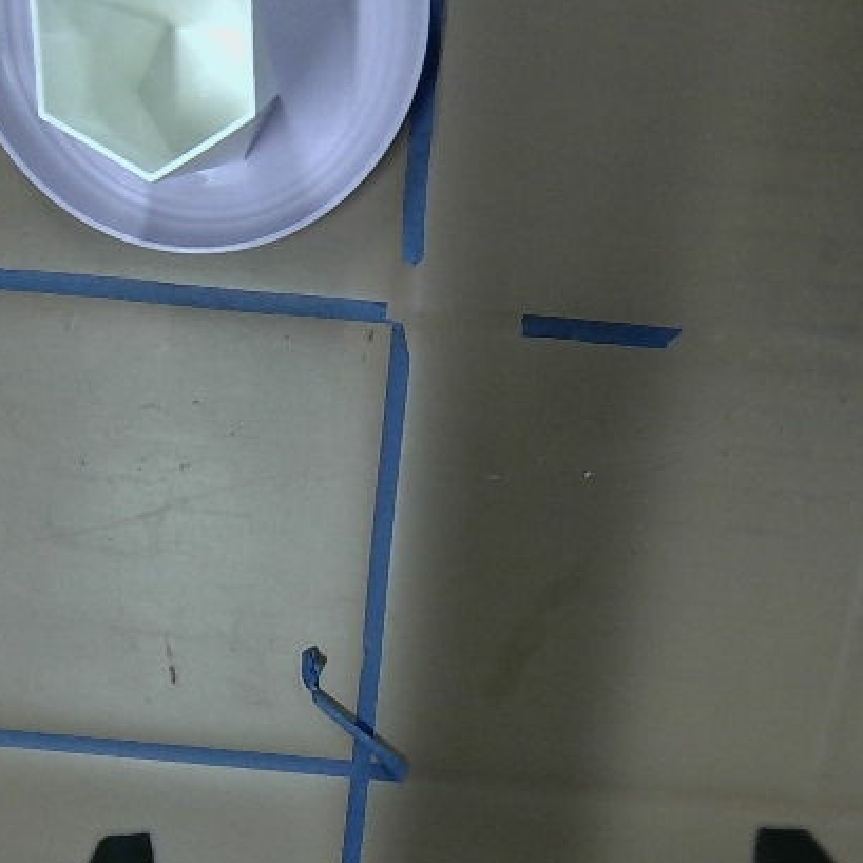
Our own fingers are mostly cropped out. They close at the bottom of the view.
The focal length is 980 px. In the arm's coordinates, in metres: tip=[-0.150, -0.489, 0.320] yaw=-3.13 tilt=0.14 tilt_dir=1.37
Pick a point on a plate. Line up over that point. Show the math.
Plate: at (347, 39)
Spot straight below the gripper: (427, 451)
Error right in the image ≈ -0.035 m
Error up in the image ≈ 0.186 m
Image right, in the arm's axes = (cos(yaw), sin(yaw)) = (cos(-3.13), sin(-3.13)) = (-1.000, -0.012)
Image up, in the arm's axes = (-sin(yaw), cos(yaw)) = (0.012, -1.000)
Move = error right × image right + error up × image up = -0.035 × (-1.000, -0.012) + 0.186 × (0.012, -1.000) = (0.037, -0.186) m
Target = tip + move = (-0.150, -0.489) + (0.037, -0.186) = (-0.113, -0.675) m
Length of the move = √(0.037² + (-0.186)²) = 0.190 m
Already lined up (within 0.02 m)? 0.190 ≥ 0.02, so no
